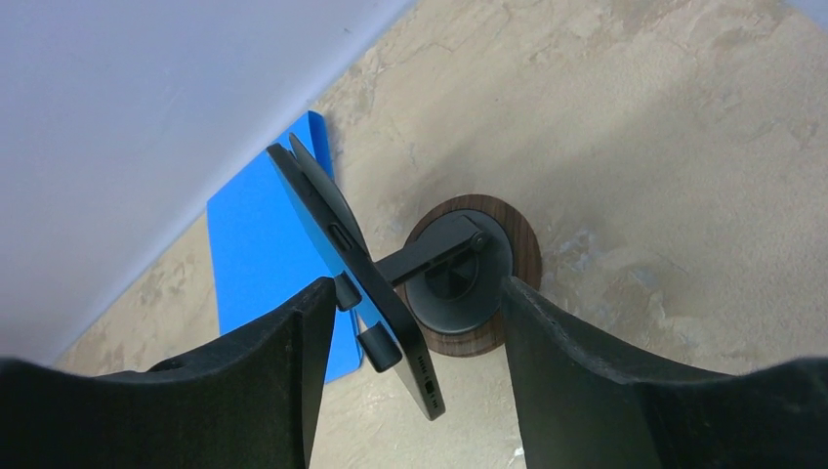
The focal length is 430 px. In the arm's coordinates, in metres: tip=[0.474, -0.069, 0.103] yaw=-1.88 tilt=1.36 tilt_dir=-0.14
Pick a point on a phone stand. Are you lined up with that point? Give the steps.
Phone stand: pixel (459, 283)
Spot straight below the gripper: (417, 284)
Gap right in the picture ≈ -0.034 m (as if seen from straight overhead; perspective puts the point's pixel right of the landing spot)
Gap up in the picture ≈ 0.026 m
Picture right, in the arm's axes = (cos(yaw), sin(yaw)) = (cos(-1.88), sin(-1.88)) = (-0.304, -0.953)
Picture up, in the arm's axes = (-sin(yaw), cos(yaw)) = (0.953, -0.304)
Move = gap right × picture right + gap up × picture up = -0.034 × (-0.304, -0.953) + 0.026 × (0.953, -0.304) = (0.035, 0.024) m
Goal = tip + move = (0.474, -0.069) + (0.035, 0.024) = (0.509, -0.045) m
Distance to move = √(0.035² + 0.024²) = 0.042 m
Lined up (within 0.02 m)? 0.042 ≥ 0.02, so no
